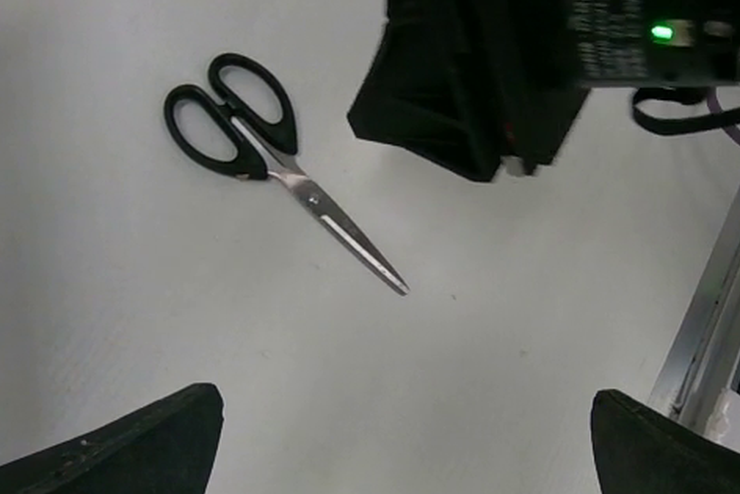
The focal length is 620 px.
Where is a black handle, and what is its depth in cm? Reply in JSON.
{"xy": [248, 163], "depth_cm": 31.6}
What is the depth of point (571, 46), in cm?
16.9
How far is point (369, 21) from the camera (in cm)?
36.0
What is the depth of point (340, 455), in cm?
31.5
